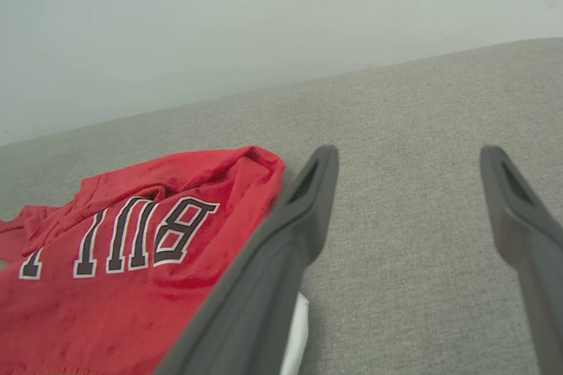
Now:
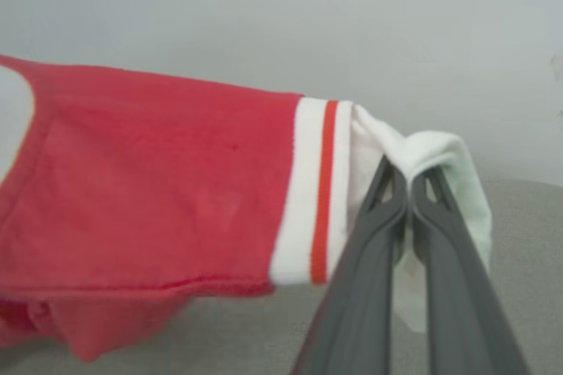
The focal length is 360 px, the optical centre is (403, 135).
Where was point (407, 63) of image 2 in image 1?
out of view
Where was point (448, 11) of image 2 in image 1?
out of view
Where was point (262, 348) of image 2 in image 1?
hidden
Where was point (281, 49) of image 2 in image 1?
out of view
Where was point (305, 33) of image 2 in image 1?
out of view
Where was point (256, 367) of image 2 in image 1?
hidden
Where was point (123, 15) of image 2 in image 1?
out of view
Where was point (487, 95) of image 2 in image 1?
out of view
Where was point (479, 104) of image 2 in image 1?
out of view
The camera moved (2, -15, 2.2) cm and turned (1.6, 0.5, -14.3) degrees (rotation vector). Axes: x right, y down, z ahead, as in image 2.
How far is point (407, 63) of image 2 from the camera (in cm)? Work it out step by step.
Match in image 1: out of view, so can't triangulate
Estimated depth ≈ 58.4 cm
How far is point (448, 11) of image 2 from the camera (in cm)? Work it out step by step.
Match in image 1: out of view, so can't triangulate
Estimated depth ≈ 53.4 cm
